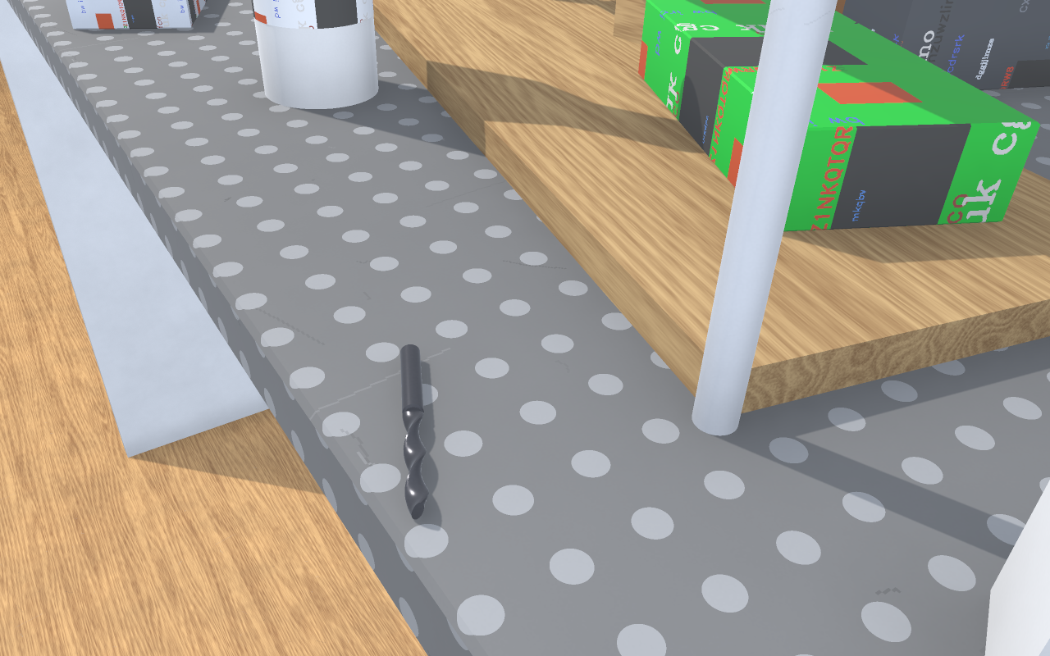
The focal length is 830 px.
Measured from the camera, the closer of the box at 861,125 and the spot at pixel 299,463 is the box at 861,125.
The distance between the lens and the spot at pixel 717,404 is 22.2 centimetres.
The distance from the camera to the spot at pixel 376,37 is 53.8 centimetres.
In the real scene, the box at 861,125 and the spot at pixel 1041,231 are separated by 8.6 centimetres, point to point.
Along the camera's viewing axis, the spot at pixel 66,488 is 112.5 centimetres out.
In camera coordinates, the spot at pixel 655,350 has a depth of 25.9 centimetres.
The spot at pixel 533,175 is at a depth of 33.0 centimetres.
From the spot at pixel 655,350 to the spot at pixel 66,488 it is 110.9 centimetres.
